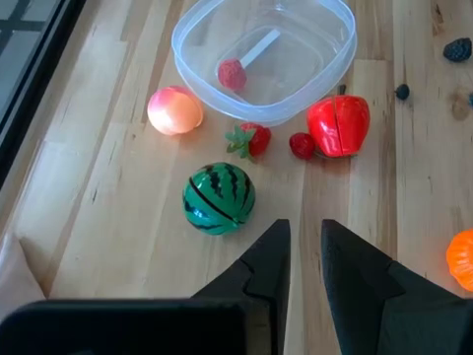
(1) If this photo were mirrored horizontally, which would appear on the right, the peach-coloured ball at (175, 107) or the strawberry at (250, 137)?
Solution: The peach-coloured ball.
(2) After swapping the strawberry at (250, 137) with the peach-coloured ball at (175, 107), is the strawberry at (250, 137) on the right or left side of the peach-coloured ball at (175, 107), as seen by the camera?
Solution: Left.
